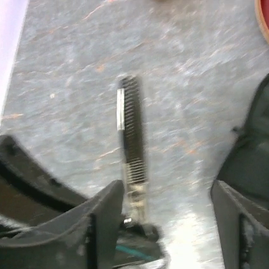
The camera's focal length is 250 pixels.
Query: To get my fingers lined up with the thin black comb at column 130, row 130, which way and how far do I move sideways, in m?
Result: Left 0.019 m
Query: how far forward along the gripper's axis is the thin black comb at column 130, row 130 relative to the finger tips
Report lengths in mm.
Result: 10 mm
